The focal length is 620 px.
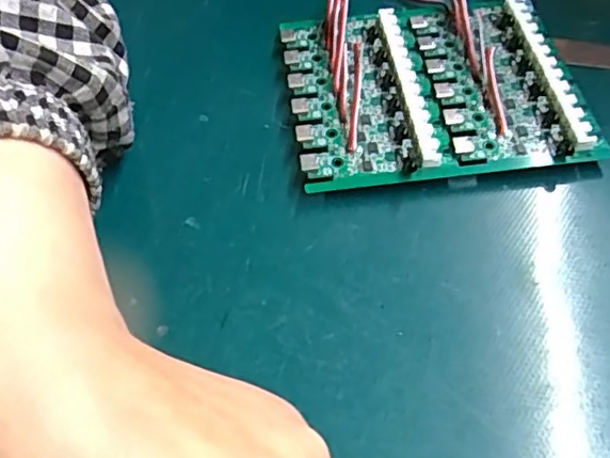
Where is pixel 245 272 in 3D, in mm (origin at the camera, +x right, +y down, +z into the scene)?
(-22, 16, 236)

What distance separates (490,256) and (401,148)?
56 mm

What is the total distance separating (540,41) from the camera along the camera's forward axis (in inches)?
11.09

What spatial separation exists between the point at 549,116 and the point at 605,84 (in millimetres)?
46

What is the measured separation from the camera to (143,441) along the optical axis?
133 mm

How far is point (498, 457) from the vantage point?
0.649 ft

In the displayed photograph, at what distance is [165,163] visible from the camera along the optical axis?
267 millimetres

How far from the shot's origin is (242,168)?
264 mm

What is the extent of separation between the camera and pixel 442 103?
0.270 meters

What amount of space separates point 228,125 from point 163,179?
0.131ft

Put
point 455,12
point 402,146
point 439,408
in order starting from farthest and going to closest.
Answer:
point 455,12 → point 402,146 → point 439,408

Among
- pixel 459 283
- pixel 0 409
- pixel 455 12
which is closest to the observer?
pixel 0 409

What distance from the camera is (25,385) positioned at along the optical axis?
5.28 inches

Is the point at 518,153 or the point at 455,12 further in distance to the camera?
the point at 455,12

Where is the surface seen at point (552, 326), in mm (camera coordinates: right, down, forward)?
(87, 34, 222)

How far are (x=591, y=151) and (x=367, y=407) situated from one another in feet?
0.450

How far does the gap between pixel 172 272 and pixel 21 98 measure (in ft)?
0.268

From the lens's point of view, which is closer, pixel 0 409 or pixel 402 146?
pixel 0 409

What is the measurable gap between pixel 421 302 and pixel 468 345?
0.073 ft

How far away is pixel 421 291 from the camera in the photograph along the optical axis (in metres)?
0.231

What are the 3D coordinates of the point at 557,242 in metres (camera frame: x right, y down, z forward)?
(0.096, 0.005, 0.241)

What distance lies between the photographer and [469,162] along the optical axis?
25.3 cm

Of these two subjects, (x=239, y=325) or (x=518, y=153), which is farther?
(x=518, y=153)
